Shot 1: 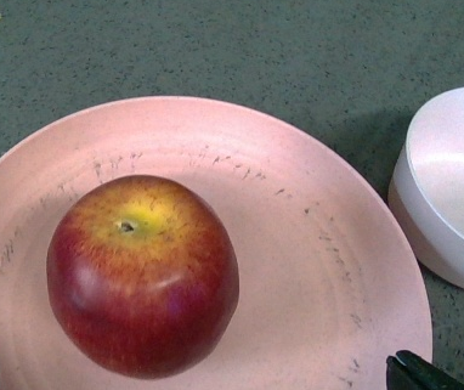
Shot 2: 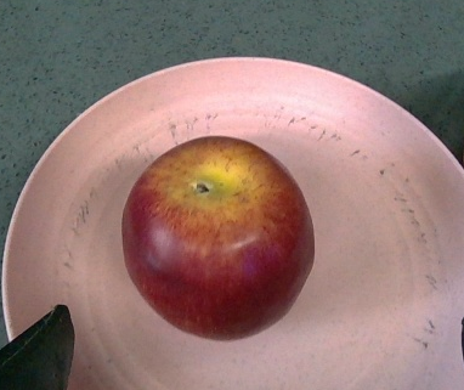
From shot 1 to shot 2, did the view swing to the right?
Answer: no
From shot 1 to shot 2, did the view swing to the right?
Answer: no
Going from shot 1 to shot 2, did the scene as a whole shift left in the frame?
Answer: no
